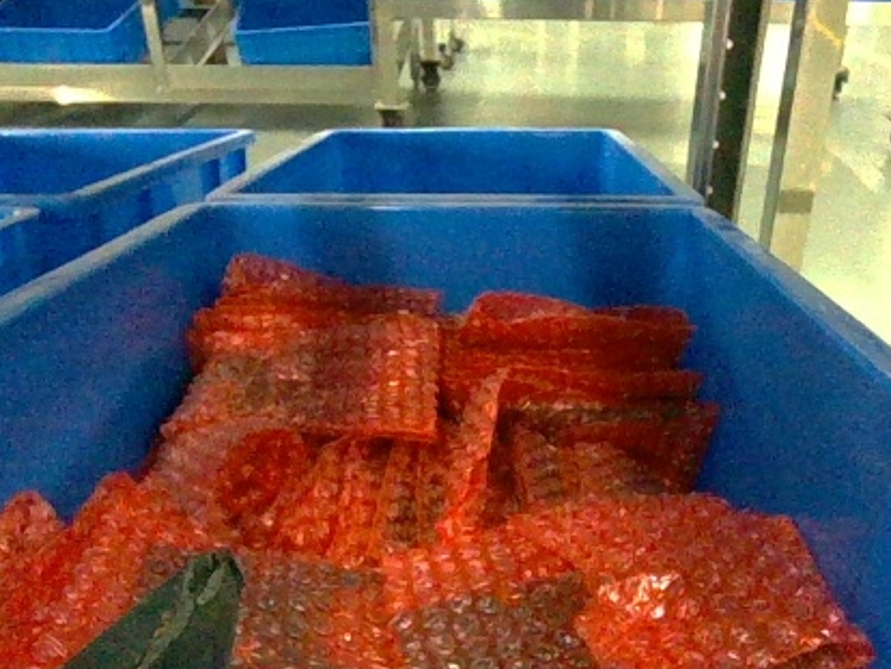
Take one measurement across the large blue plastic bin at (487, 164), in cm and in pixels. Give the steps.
True span ≈ 34.9 cm
Endpoints: (268, 163), (662, 166)
Span in pixels = √((662 - 268)² + (166 - 163)²) = 394 px
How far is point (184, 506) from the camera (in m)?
0.35
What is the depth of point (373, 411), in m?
0.43
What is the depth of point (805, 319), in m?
0.36
